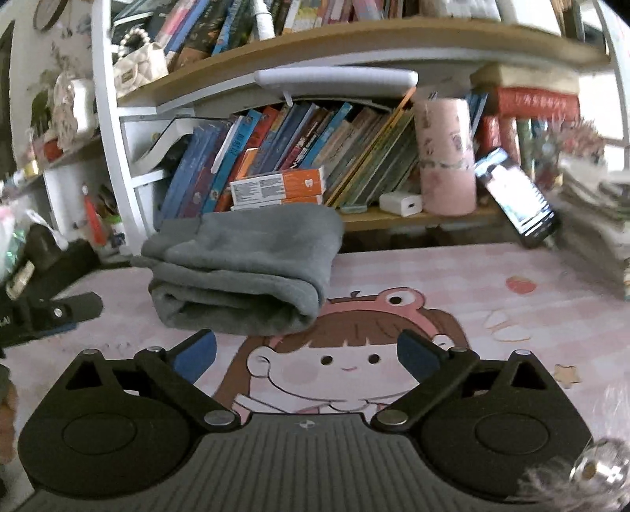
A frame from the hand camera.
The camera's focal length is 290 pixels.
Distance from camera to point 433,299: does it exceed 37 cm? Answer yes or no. no
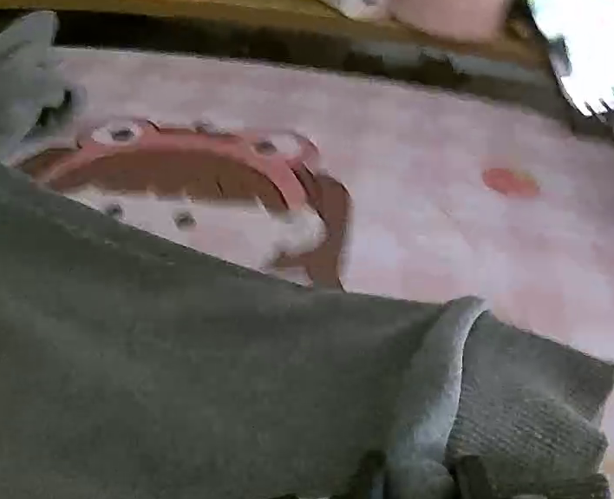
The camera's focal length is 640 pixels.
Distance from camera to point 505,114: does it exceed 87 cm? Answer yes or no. no
